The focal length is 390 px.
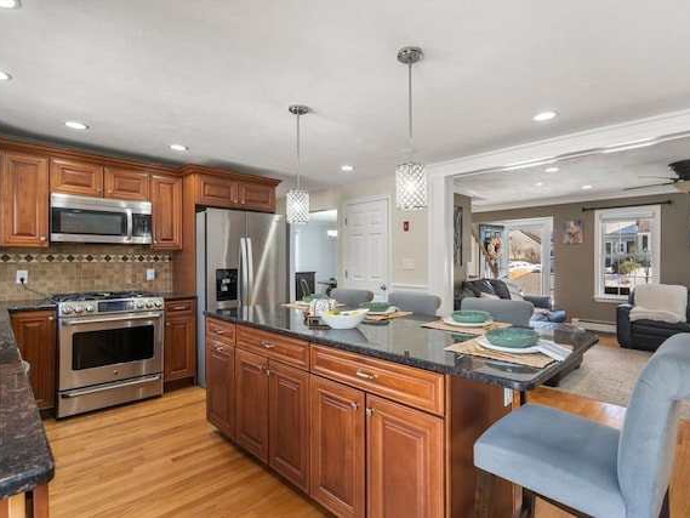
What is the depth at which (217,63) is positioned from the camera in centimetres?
207

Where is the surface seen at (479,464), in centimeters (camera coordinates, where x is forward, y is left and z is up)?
(136, -48, -72)

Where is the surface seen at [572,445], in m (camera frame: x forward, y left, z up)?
(1.31, -0.78, -0.64)

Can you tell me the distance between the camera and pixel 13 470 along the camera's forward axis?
0.68 meters

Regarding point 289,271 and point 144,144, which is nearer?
point 144,144

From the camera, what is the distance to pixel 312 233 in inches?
426

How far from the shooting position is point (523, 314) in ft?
7.88

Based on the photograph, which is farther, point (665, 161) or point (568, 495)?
point (665, 161)

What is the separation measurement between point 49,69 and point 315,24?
1513mm

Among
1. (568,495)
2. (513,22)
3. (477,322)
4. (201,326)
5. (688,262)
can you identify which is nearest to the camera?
(568,495)

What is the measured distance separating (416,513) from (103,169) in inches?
147

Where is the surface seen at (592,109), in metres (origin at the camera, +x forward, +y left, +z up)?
(2.63, -1.71, 1.03)

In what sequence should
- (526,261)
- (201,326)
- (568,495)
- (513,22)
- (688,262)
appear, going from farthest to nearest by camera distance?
(526,261), (688,262), (201,326), (513,22), (568,495)

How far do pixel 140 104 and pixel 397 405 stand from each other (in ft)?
8.09

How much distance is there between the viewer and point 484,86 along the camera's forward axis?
2302 mm

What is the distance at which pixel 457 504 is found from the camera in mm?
1447

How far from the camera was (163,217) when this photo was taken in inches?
157

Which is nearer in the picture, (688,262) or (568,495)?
(568,495)

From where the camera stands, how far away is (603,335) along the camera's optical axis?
6.17 m

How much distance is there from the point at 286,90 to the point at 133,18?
884 millimetres

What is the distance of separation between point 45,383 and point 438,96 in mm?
3646

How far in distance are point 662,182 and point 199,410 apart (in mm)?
6235

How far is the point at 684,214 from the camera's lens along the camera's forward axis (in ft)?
18.2
